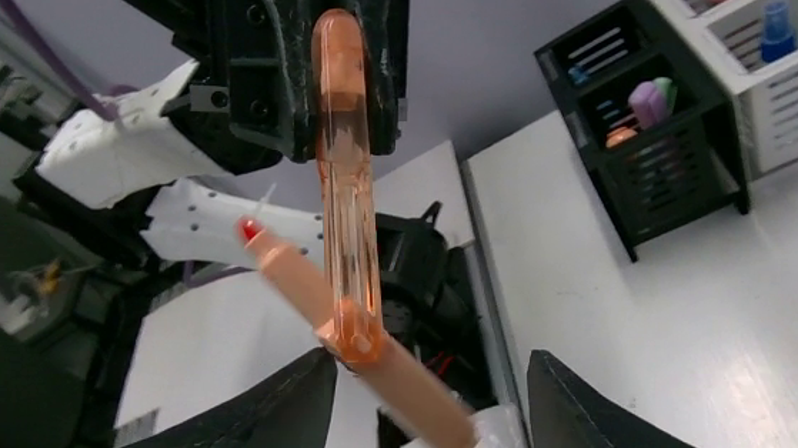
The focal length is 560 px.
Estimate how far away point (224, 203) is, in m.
0.488
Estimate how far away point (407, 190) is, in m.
0.738
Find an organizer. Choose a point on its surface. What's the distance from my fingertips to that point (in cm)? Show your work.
Where the fingertips would meet: pixel (428, 362), depth ~ 14.9 cm
Organizer: pixel (674, 173), depth ~ 44.9 cm
Forward = object depth - fingertip depth = 44.9 - 14.9 = 30.0 cm
Right of the fingertips ~ 18.6 cm
Down from the fingertips ~ -11.3 cm
Straight-line distance = sqrt(forward**2 + right**2 + down**2) = sqrt(30.0**2 + 18.6**2 + (-11.3)**2) = 37.1 cm
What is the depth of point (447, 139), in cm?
75.2
